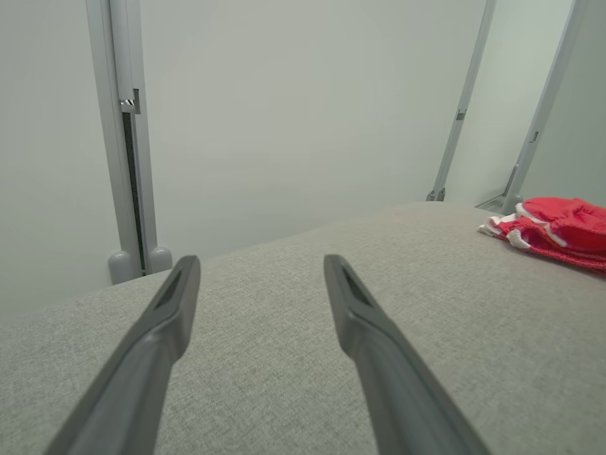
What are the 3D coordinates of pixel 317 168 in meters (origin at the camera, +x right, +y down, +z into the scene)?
(0.032, -0.139, 0.758)

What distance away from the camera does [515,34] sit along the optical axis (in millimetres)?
1115

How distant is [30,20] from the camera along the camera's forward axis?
343mm

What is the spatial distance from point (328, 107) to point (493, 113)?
2.843ft

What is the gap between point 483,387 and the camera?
17.5 centimetres

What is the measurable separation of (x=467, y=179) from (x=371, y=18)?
33.35 inches

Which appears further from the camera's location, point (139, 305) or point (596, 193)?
point (596, 193)

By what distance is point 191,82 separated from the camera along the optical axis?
0.492 m

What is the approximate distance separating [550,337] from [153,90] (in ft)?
1.773

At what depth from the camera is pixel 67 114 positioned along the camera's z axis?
40.2 cm

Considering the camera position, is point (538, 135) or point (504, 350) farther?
point (538, 135)

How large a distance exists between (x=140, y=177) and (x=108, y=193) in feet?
0.186

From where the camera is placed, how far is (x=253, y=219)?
68.3 cm

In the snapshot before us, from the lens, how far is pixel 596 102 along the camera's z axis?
991 millimetres

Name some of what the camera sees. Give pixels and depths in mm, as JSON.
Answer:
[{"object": "garment", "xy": [576, 237], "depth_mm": 343}]

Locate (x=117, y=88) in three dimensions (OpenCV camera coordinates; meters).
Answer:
(-0.272, -0.205, 0.436)

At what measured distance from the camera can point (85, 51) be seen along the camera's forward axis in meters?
0.393

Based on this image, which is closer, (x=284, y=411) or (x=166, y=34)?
(x=284, y=411)
